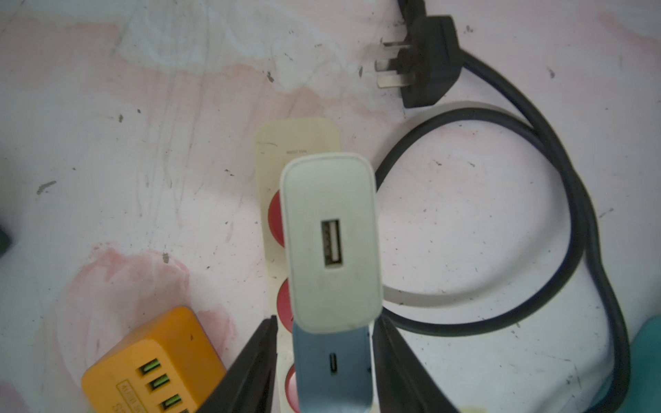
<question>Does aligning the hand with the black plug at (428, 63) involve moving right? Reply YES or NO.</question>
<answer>YES</answer>
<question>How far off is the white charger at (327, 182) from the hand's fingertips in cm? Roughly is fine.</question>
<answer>Roughly 6 cm</answer>
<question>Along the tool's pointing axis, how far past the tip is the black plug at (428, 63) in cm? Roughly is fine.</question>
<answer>Roughly 6 cm</answer>
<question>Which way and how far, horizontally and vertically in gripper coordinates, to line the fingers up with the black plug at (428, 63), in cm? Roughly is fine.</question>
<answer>5 cm to the right, then 9 cm up</answer>
